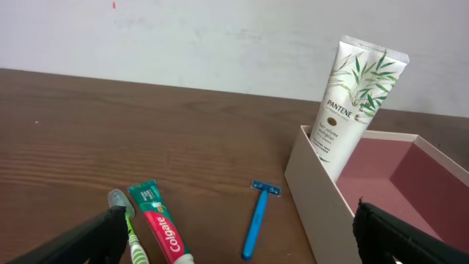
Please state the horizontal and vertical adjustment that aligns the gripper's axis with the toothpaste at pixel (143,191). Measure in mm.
Left: 112 millimetres and down: 120 millimetres

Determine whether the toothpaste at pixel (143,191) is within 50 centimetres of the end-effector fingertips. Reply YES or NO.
YES

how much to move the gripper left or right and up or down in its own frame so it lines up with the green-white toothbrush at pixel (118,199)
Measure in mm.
Left: 129 millimetres and down: 108 millimetres

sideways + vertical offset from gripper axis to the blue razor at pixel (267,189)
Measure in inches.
Right: 1.7 inches and down: 5.7 inches

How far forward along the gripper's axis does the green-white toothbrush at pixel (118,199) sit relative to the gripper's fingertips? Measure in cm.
Around 13.0 centimetres

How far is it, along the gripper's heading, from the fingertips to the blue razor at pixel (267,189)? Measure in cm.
Around 19.3 centimetres

